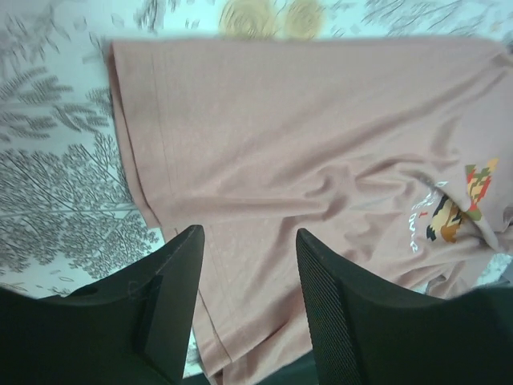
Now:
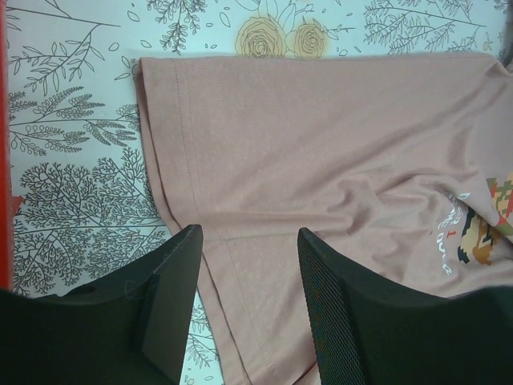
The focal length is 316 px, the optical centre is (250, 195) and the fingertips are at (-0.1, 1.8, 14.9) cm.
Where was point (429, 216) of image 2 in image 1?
[404, 201]
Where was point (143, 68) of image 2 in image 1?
[115, 53]
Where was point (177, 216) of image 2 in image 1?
[152, 202]
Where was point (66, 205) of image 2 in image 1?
[36, 191]
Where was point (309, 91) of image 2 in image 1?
[297, 76]
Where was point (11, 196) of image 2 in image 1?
out of view
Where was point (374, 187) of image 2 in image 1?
[355, 172]
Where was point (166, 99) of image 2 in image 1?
[141, 86]
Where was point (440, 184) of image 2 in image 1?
[420, 172]
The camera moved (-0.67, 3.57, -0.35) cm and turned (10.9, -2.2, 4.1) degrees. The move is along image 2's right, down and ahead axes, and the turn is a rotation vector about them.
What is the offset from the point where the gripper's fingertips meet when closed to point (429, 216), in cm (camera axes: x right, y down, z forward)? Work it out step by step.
Same point in image 1: (404, 201)
Lens distortion: small
With the camera's turn undone = (404, 201) rotated by (-10.9, 2.2, -4.1) degrees = (425, 251)
Shift in y = 251 − 216 = 35 px
Pixels from centre = 251 − 195 = 56 px
Depth = (focal length × move down − pixels from centre × move ahead) ÷ shift = (316 × 3.57 − 56 × (-0.35)) ÷ 35 = (1128.12 − (-19.6)) ÷ 35 = 1147.72 ÷ 35 = 32.8 cm
Right of the camera ≈ 18.8 cm
Down from the camera ≈ 2.2 cm
From the fingertips = (right, down, depth) − fingertips = (18.8, 2.2, 32.8) − (-0.1, 1.8, 14.9) = (18.9, 0.4, 17.9) cm
Between the fingers? no
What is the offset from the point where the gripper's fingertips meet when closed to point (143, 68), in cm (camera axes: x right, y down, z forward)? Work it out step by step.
Same point in image 1: (115, 53)
Lens distortion: small
With the camera's turn undone = (115, 53) rotated by (-10.9, 2.2, -4.1) degrees = (130, 130)
Shift in y = 130 − 68 = 62 px
Pixels from centre = 130 − 195 = -65 px
Depth = (focal length × move down − pixels from centre × move ahead) ÷ shift = (316 × 3.57 − (-65) × (-0.35)) ÷ 62 = (1128.12 − 22.75) ÷ 62 = 1105.37 ÷ 62 = 17.8 cm
Right of the camera = (x − centre x) × depth ÷ focal length = (143 − 250) × 17.8 ÷ 316 = -6.0 cm
Down from the camera = (y − centre y) × depth ÷ focal length = (68 − 195) × 17.8 ÷ 316 = -7.2 cm
From the fingertips = (right, down, depth) − fingertips = (-6.0, -7.2, 17.8) − (-0.1, 1.8, 14.9) = (-5.9, -9.0, 2.9) cm
Between the fingers? no
